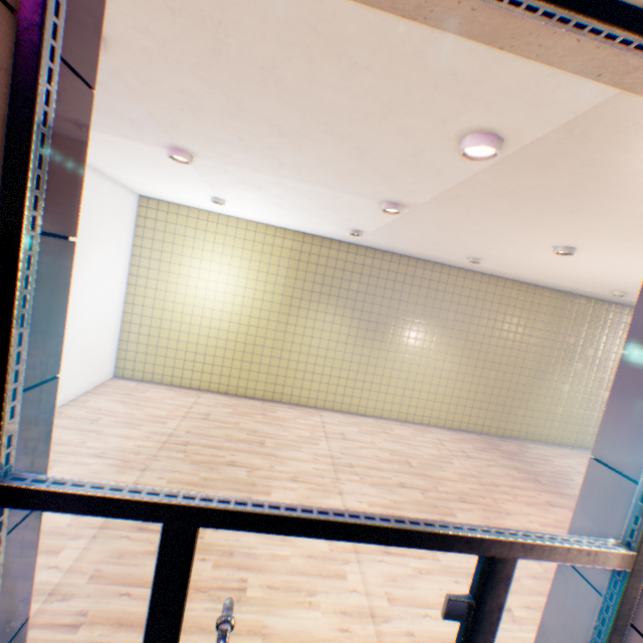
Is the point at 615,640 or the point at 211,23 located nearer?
the point at 615,640

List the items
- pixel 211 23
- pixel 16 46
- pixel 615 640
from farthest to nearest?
1. pixel 211 23
2. pixel 615 640
3. pixel 16 46

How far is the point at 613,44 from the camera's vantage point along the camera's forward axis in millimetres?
1115

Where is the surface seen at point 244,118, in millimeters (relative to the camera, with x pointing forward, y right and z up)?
(2713, -649, 1717)

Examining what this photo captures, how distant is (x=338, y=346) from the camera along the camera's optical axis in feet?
27.7

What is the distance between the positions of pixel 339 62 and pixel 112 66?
1754mm

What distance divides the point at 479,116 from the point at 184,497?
8.54 feet

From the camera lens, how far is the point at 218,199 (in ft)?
19.9

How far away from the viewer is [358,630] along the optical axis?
3.09 meters

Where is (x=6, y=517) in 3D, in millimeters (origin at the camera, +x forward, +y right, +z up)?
(1091, -1069, -666)

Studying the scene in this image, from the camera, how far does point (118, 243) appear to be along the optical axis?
6938mm

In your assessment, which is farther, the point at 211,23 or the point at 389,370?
the point at 389,370

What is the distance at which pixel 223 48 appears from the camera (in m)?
1.91

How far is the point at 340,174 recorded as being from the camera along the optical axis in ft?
11.7

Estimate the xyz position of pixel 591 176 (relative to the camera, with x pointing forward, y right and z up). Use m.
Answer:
(2.50, 2.10, 1.13)

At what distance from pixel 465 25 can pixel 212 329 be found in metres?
7.66

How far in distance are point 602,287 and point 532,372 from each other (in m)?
2.97

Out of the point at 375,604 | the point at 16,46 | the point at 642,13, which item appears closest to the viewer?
the point at 16,46

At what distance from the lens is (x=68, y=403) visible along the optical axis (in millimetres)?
6195

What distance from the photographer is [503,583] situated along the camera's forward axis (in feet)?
4.22

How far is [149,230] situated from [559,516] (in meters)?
10.2

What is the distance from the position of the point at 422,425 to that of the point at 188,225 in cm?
799

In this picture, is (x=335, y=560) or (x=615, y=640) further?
(x=335, y=560)
